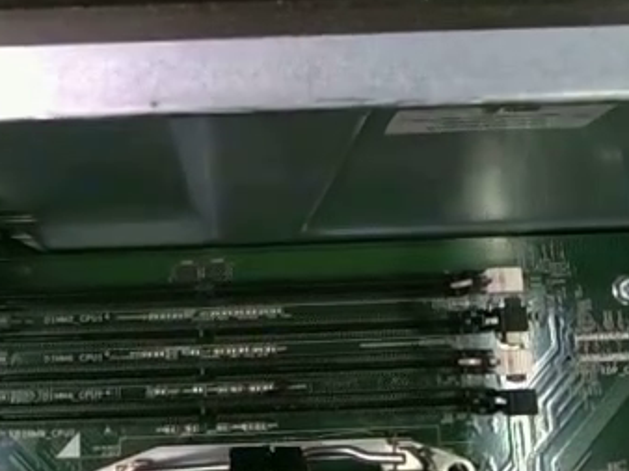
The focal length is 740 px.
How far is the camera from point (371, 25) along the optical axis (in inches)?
2.46

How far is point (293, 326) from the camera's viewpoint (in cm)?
20.4

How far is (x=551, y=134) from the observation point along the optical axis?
0.119 metres

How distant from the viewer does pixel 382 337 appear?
0.206 metres

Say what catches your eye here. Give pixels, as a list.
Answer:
- thin metal lever wire (341,453)

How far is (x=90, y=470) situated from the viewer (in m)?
0.195

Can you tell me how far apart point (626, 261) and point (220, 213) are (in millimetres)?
122

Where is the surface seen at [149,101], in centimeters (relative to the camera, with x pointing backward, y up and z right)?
(-6.0, 1.1, -1.4)

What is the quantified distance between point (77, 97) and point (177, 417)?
153 millimetres

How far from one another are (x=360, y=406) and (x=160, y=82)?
15.7cm

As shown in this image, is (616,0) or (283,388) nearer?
(616,0)

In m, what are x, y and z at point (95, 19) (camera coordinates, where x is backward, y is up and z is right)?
(-0.060, 0.018, -0.018)

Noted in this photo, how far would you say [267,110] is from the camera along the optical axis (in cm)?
6.1

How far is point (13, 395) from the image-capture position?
0.194 metres

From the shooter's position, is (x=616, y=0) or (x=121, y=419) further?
(x=121, y=419)

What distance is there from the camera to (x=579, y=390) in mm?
213

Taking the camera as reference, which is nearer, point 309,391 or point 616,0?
point 616,0
